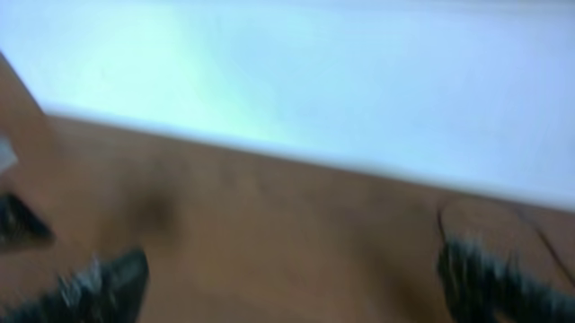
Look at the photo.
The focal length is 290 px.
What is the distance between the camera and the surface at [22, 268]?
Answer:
about 50.2 cm
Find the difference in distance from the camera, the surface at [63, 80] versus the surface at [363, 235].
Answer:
about 21.9 cm
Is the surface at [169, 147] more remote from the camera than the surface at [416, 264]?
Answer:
yes
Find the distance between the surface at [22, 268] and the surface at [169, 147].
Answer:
about 34.5 cm
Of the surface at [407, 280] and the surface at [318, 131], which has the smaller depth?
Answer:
the surface at [407, 280]
